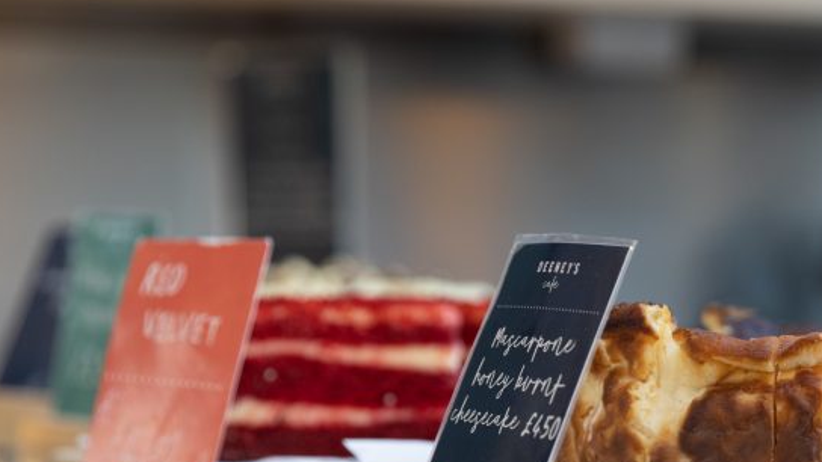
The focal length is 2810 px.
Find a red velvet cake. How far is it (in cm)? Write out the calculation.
Position in the image: (348, 358)
Endpoints: (227, 417), (487, 301)
Span in pixels = sqrt((487 - 227)**2 + (417 - 301)**2) = 285 px
Physical span ~ 13.8 cm
Distance from the camera = focal length * physical span / span in pixels = 2810 * 13.8 / 285 = 136.1 cm
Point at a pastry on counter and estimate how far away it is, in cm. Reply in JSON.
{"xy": [801, 409], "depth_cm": 111.2}
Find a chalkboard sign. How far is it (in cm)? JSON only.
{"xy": [516, 396], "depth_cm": 103.9}
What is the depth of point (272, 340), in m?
1.36
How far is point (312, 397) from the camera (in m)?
1.35
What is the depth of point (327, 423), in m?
1.35
